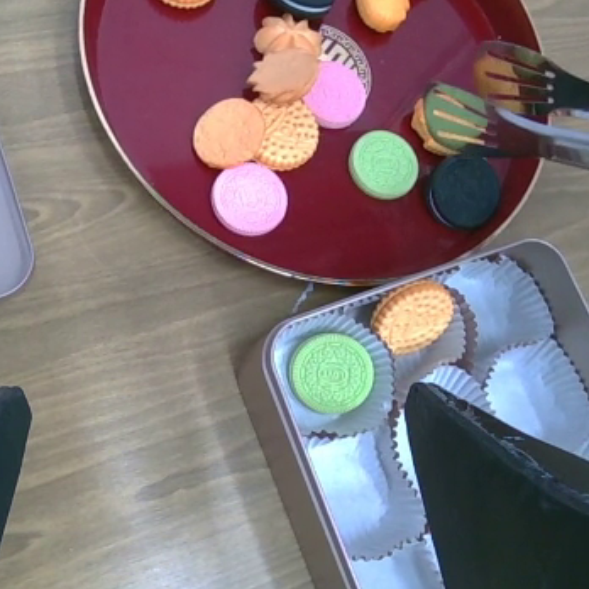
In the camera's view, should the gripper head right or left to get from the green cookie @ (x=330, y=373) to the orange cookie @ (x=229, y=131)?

left

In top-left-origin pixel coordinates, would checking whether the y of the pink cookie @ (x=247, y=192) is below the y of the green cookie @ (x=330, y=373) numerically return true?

yes

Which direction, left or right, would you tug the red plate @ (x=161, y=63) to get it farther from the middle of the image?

left

